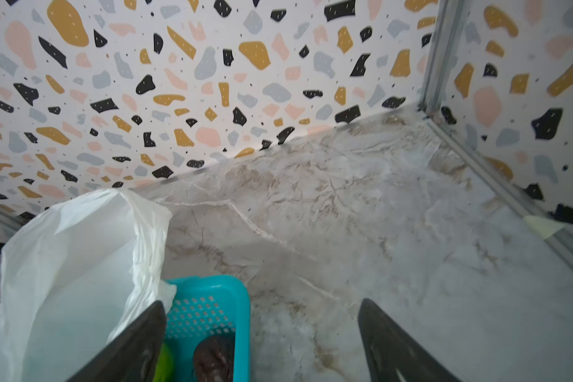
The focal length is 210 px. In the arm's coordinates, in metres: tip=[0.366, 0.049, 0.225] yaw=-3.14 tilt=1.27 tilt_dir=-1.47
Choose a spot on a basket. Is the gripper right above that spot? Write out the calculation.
Basket: at (211, 305)
Where the gripper would land: (319, 374)
Error right in the picture ≈ -0.103 m
Error up in the picture ≈ 0.054 m
Picture right, in the arm's axes = (cos(yaw), sin(yaw)) = (cos(-3.14), sin(-3.14)) = (-1.000, -0.002)
Picture up, in the arm's axes = (-sin(yaw), cos(yaw)) = (0.002, -1.000)
Move = error right × picture right + error up × picture up = -0.103 × (-1.000, -0.002) + 0.054 × (0.002, -1.000) = (0.103, -0.054) m
Target = tip + move = (0.366, 0.049) + (0.103, -0.054) = (0.469, -0.005) m
Distance to move = √(0.103² + (-0.054)²) = 0.116 m
Lined up (within 0.02 m)? 0.116 ≥ 0.02, so no
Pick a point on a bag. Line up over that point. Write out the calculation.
Bag: at (39, 324)
Where the gripper would land: (319, 374)
Error right in the picture ≈ -0.255 m
Error up in the picture ≈ 0.032 m
Picture right, in the arm's axes = (cos(yaw), sin(yaw)) = (cos(-3.14), sin(-3.14)) = (-1.000, -0.002)
Picture up, in the arm's axes = (-sin(yaw), cos(yaw)) = (0.002, -1.000)
Move = error right × picture right + error up × picture up = -0.255 × (-1.000, -0.002) + 0.032 × (0.002, -1.000) = (0.255, -0.031) m
Target = tip + move = (0.366, 0.049) + (0.255, -0.031) = (0.621, 0.018) m
Distance to move = √(0.255² + (-0.031)²) = 0.257 m
Lined up to begin with (within 0.02 m)? 0.257 ≥ 0.02, so no
